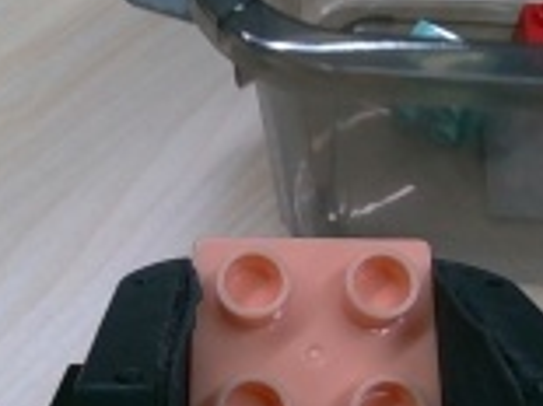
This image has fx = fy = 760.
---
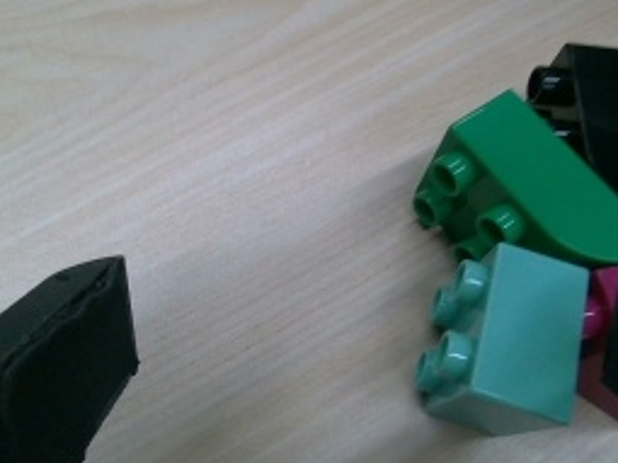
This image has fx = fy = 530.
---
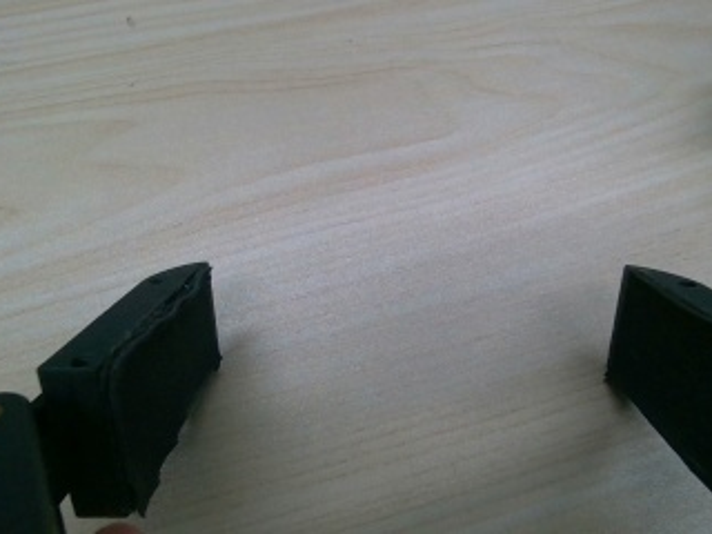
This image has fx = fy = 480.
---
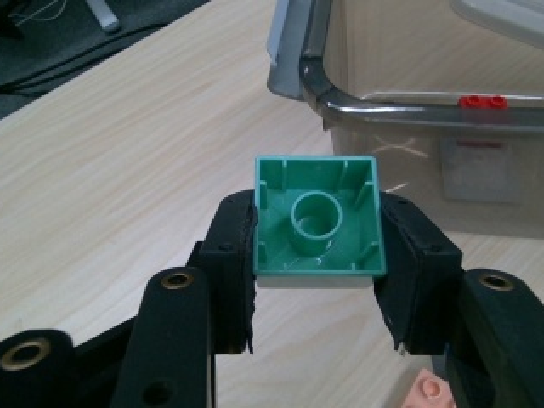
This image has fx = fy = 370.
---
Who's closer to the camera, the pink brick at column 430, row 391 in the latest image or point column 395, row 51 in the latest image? the pink brick at column 430, row 391 in the latest image
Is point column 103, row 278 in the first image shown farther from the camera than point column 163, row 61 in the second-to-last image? yes
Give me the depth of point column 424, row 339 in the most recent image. about 78 millimeters
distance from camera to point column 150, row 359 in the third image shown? about 69 millimeters
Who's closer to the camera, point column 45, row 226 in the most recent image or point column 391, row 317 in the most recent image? point column 391, row 317 in the most recent image
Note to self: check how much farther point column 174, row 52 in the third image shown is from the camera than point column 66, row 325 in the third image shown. about 41 millimeters
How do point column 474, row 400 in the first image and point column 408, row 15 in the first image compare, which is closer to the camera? point column 474, row 400 in the first image
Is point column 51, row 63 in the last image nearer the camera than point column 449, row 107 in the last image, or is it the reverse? point column 449, row 107 in the last image
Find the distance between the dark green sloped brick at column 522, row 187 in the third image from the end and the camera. about 111 millimeters
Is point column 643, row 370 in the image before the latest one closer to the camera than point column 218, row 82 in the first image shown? yes
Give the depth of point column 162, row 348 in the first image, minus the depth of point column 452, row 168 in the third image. -40 millimeters
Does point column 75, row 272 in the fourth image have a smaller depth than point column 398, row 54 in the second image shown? no
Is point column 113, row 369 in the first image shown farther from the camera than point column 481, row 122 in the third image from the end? no
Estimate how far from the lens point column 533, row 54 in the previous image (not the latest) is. about 143 millimeters
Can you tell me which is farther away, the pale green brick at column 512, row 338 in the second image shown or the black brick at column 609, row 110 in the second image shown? the black brick
